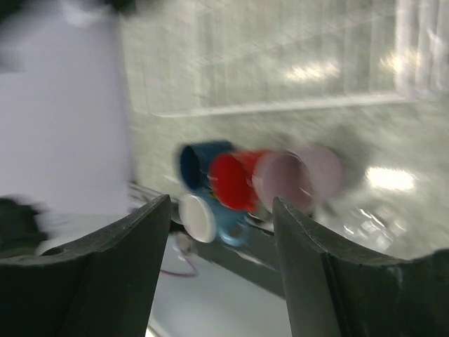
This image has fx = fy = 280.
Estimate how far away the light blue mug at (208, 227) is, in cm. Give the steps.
Real size ~ 7.6 cm
Opposite edges: (201, 242), (221, 204)
Apparent size = sqrt((221 - 201)**2 + (242 - 204)**2) = 43 px
Depth = focal length * real size / apparent size = 280 * 7.6 / 43 = 49.5 cm
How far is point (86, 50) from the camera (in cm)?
77.4
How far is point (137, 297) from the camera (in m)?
0.098
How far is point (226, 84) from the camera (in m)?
0.508
